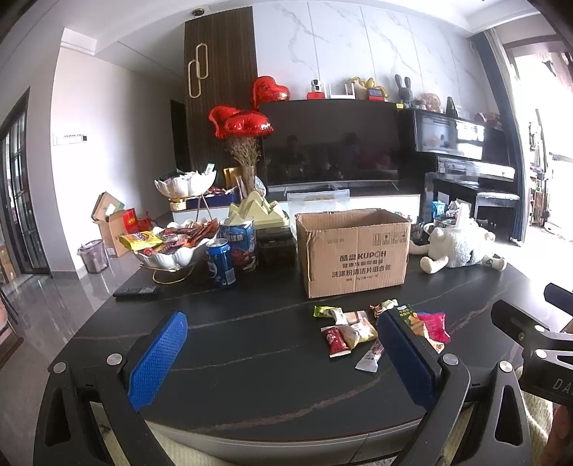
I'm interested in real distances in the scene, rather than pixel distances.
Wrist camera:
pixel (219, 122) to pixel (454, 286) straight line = 1.852 m.
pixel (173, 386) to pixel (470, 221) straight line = 0.853 m.
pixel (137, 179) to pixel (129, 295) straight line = 2.691 m.
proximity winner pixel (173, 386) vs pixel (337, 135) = Pixel (173, 386).
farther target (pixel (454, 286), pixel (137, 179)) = Pixel (137, 179).
